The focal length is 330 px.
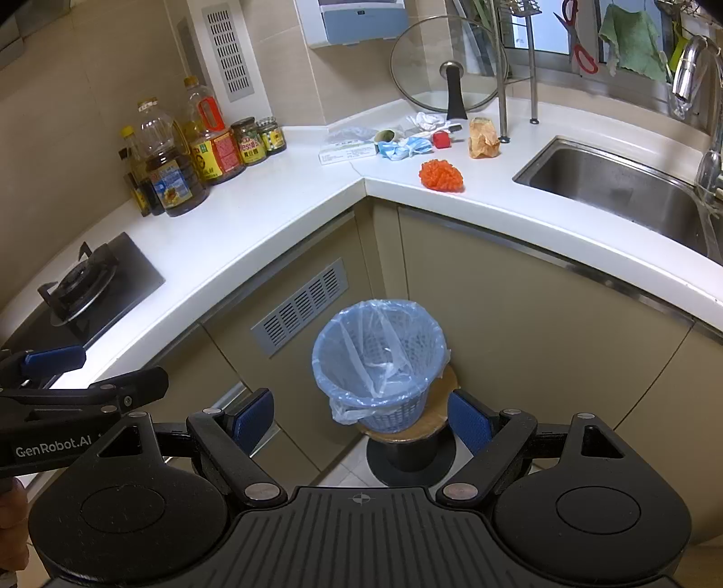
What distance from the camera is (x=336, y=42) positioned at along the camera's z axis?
549mm

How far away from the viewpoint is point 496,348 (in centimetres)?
64.6

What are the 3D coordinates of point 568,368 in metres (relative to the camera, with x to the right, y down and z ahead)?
(0.383, 0.098, 0.525)

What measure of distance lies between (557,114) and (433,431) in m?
0.895

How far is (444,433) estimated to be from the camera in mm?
1049

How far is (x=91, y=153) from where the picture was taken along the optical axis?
0.613 meters

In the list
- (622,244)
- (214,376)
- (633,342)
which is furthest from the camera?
(214,376)

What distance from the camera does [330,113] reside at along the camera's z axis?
71.5 cm

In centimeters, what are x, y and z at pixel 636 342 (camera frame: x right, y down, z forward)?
(42.3, 4.3, 38.2)

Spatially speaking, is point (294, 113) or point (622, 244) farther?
point (294, 113)

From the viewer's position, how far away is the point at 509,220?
0.434m

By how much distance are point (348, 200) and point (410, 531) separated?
58.5 centimetres

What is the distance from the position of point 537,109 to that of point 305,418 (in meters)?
1.022

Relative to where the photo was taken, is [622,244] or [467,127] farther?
[467,127]

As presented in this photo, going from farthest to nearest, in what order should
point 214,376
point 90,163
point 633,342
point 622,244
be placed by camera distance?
point 90,163 → point 214,376 → point 633,342 → point 622,244

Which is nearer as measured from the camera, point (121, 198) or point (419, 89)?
point (121, 198)

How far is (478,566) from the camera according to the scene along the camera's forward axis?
0.038 meters

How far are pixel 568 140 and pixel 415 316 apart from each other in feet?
2.011

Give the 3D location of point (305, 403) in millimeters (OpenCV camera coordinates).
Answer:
(-121, 205, 758)

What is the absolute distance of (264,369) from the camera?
2.036ft

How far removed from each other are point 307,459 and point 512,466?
0.899 meters

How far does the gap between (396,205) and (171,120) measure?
0.531 m

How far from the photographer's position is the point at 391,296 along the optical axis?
0.820 meters
